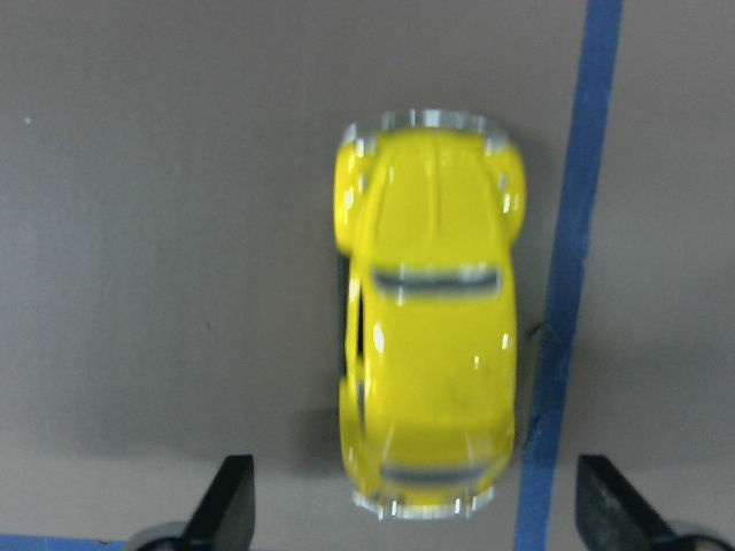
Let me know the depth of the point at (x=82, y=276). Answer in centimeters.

About 14.9 centimeters

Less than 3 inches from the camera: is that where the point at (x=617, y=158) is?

No

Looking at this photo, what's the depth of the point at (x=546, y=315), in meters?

About 0.157 meters

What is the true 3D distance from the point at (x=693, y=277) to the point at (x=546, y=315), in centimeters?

About 4.5 centimeters

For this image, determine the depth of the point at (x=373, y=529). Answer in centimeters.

About 16.5 centimeters

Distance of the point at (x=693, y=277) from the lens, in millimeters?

About 158 millimeters

